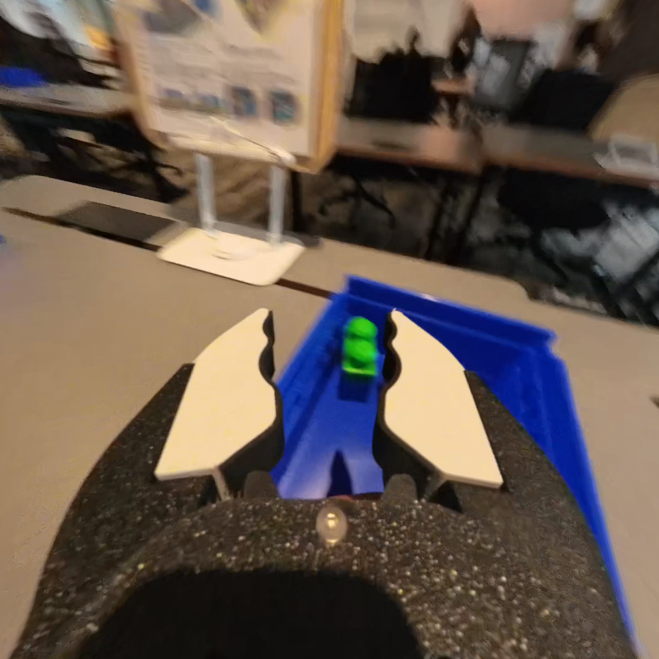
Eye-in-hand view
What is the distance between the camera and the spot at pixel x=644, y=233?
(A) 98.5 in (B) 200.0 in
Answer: A
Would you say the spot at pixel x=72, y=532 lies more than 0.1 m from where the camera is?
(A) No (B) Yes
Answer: A
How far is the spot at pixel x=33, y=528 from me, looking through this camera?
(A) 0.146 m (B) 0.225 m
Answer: B
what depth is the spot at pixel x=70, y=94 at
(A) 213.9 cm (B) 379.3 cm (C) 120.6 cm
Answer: A
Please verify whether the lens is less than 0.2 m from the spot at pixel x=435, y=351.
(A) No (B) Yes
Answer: B
